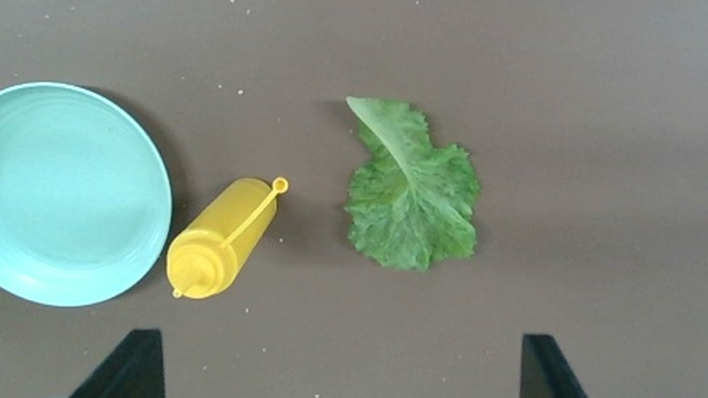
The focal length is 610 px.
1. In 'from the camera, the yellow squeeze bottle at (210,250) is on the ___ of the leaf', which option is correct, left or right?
Left.
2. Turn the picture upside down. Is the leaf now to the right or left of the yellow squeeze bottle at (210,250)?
Left.
